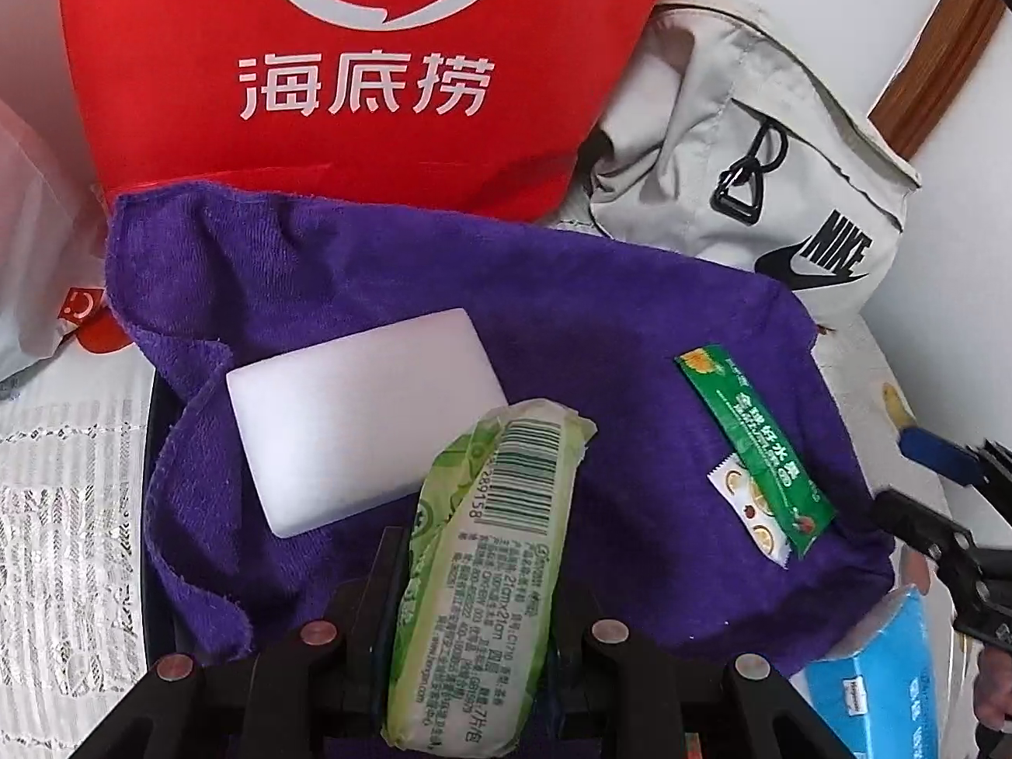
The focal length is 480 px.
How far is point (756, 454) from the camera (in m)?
0.214
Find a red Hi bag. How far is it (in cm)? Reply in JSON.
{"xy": [384, 29], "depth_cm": 12.2}
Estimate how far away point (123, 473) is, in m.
0.145
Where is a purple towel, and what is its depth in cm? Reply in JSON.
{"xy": [392, 285], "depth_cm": 19.4}
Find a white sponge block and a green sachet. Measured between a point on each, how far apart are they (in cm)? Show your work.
White sponge block: pixel (364, 416), depth ≈ 13.4 cm
Green sachet: pixel (753, 448), depth ≈ 21.5 cm
Gap across the image ≈ 18.1 cm
Depth gap = 21.5 - 13.4 = 8.1 cm
Straight-line distance = √(gap across the image² + depth gap²) = √(18.1² + 8.1²) = 19.8 cm
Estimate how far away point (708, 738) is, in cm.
6.1
